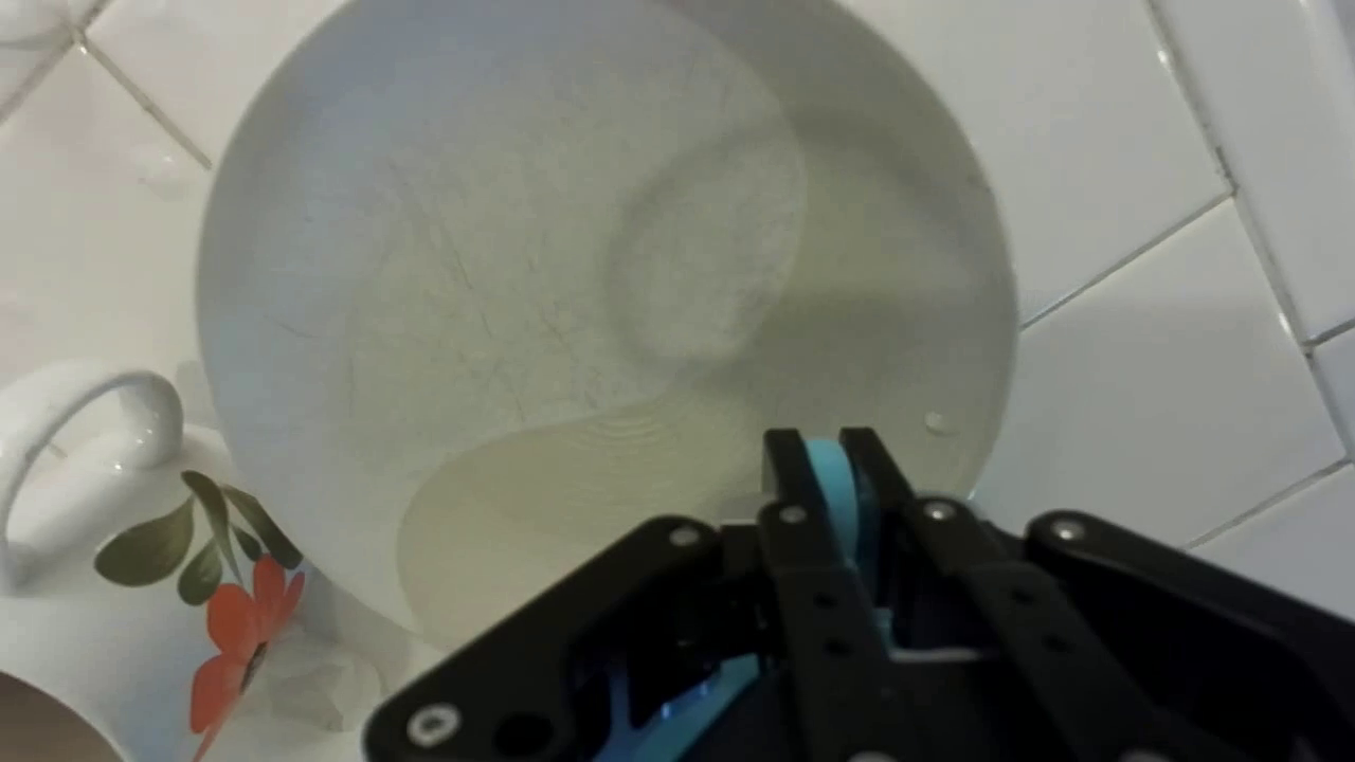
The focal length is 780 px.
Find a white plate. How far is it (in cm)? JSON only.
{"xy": [604, 225], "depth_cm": 21.6}
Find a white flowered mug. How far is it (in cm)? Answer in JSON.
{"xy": [152, 567], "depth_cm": 19.8}
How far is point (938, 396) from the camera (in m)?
0.221
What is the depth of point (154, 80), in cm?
20.6
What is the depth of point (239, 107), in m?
0.209
